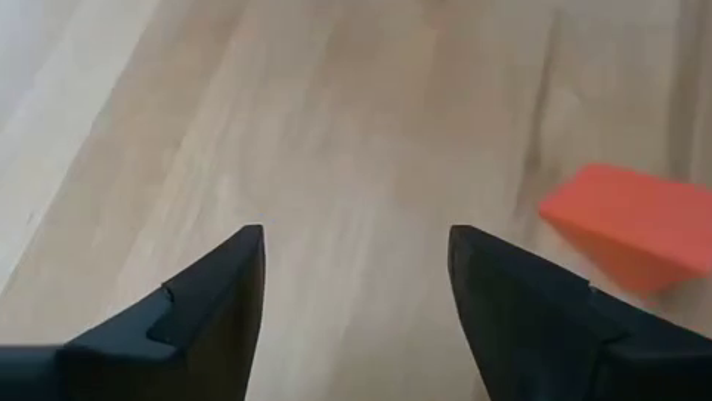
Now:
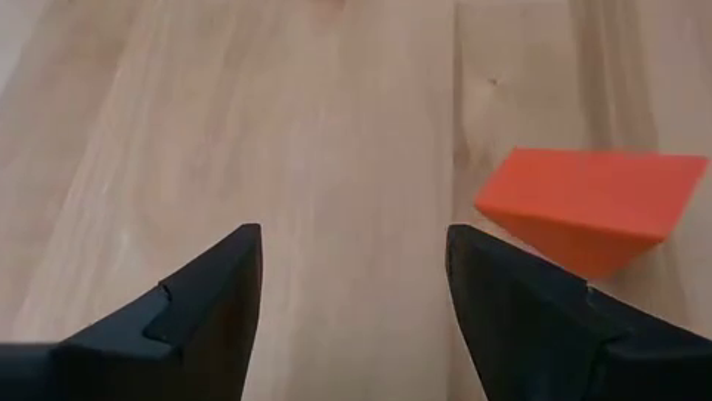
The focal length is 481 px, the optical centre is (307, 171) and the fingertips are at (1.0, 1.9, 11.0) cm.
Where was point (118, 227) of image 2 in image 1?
[219, 183]
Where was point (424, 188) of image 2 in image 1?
[491, 190]
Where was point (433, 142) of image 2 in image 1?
[508, 147]
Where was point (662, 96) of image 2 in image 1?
out of view
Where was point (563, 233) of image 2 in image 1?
[621, 251]
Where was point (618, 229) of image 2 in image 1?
[667, 256]
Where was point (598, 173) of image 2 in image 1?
[664, 200]
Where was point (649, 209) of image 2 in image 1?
[702, 241]
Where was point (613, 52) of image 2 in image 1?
out of view
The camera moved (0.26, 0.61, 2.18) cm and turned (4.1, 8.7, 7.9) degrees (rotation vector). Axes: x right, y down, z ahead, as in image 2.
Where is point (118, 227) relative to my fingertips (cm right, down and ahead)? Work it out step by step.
In image 1: (219, 183)
Lens distortion: small
Corrected for the turn = (219, 183) rotated by (-4.1, -8.7, -7.9) degrees = (145, 236)
Shift in x = 145 - 118 = 27 px
Pixels from centre = 145 - 307 = -162 px
Depth = (focal length * move right - pixels from centre * move ahead) / shift = (481 * 0.26 - (-162) * 2.18) / 27 = (125.06 - (-353.16)) / 27 = 478.22 / 27 = 17.7 cm
Right of the camera = (x - centre x) * depth / focal length = (118 - 307) * 17.7 / 481 = -7.0 cm
Down from the camera = (y - centre y) * depth / focal length = (227 - 171) * 17.7 / 481 = 2.1 cm
Offset = (right, down, depth) - fingertips = (-7.0, 2.1, 17.7) - (1.0, 1.9, 11.0) = (-8.0, 0.2, 6.7) cm
Between the fingers? no
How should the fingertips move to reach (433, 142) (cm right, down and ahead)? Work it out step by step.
In image 1: (508, 147)
Lens distortion: small
Corrected for the turn = (508, 147) rotated by (-4.1, -8.7, -7.9) degrees = (424, 161)
Shift in y = 161 - 142 = 19 px
Pixels from centre = 161 - 171 = -10 px
Depth = (focal length * move down - pixels from centre * move ahead) / shift = (481 * 0.61 - (-10) * 2.18) / 19 = (293.41 - (-21.8)) / 19 = 315.21 / 19 = 16.6 cm
Right of the camera = (x - centre x) * depth / focal length = (433 - 307) * 16.6 / 481 = 4.3 cm
Down from the camera = (y - centre y) * depth / focal length = (142 - 171) * 16.6 / 481 = -1.0 cm
Offset = (right, down, depth) - fingertips = (4.3, -1.0, 16.6) - (1.0, 1.9, 11.0) = (3.3, -2.9, 5.6) cm
Between the fingers? no
